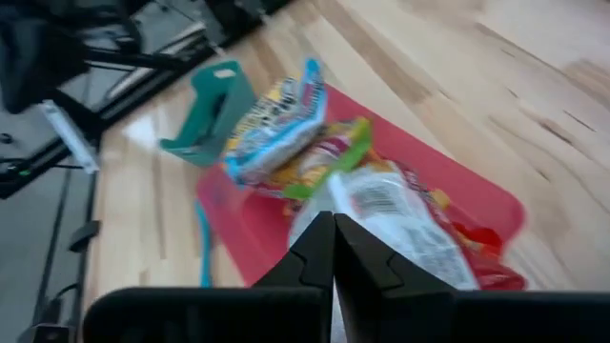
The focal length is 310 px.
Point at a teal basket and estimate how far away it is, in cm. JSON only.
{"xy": [225, 75], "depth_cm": 48.4}
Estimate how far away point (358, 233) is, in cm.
8.5
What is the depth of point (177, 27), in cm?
77.1
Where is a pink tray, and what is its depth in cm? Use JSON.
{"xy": [251, 225], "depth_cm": 36.3}
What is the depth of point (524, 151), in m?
0.280
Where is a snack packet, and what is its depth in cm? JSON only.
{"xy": [276, 129], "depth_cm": 26.4}
